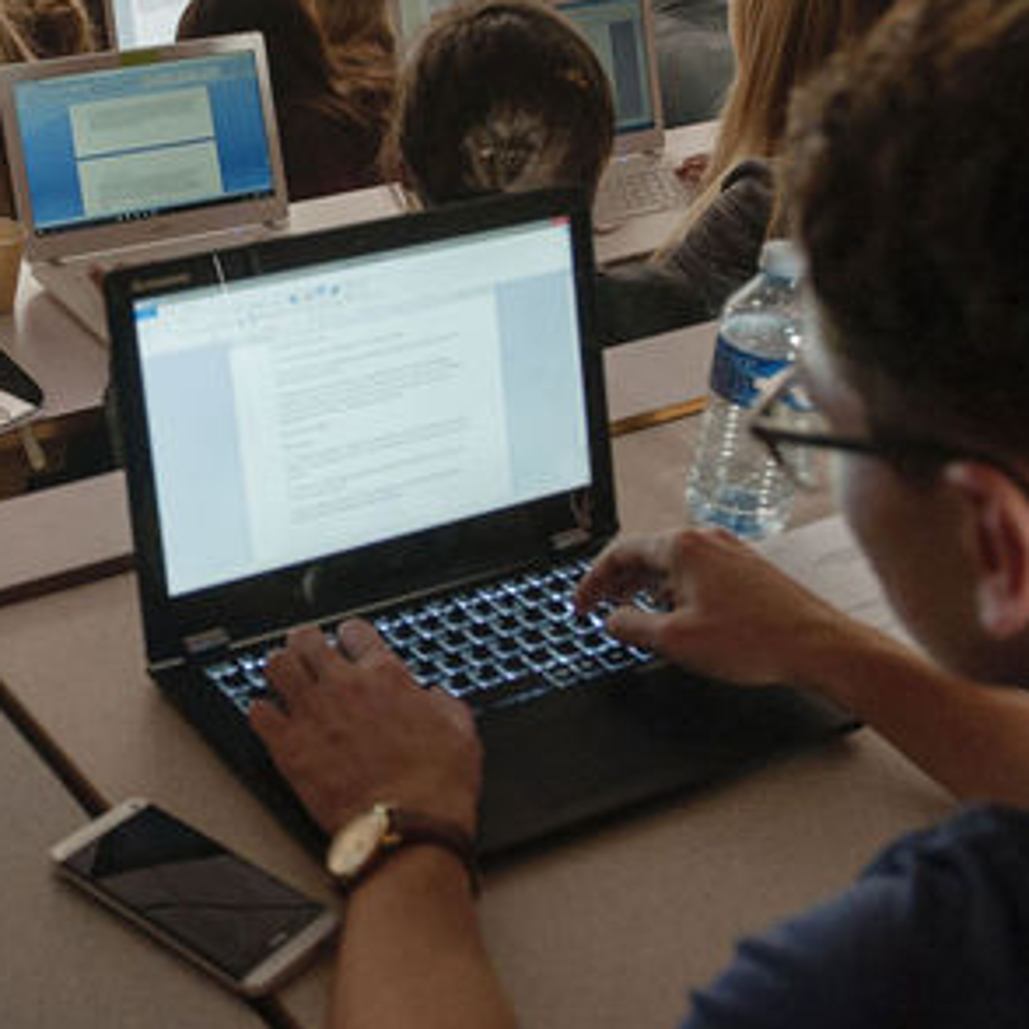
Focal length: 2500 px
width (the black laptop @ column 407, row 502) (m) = 0.37
